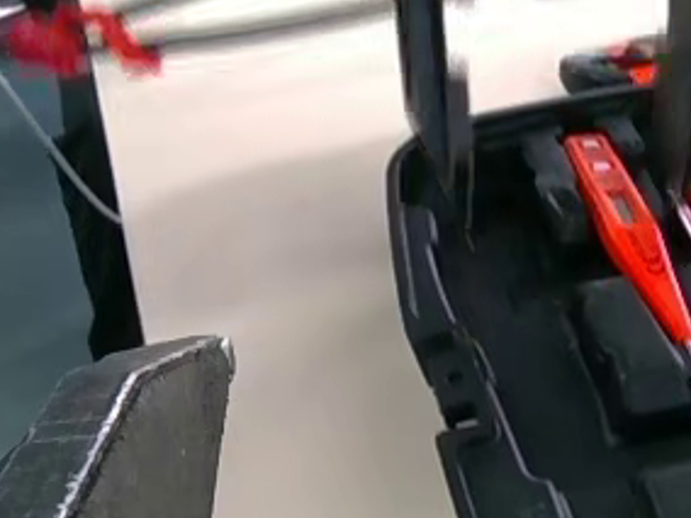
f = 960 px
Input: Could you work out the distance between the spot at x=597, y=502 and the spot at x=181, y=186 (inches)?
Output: ~8.2 in.
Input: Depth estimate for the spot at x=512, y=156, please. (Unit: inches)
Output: ~13.3 in.
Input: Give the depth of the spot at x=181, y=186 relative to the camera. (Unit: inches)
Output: ~14.8 in.
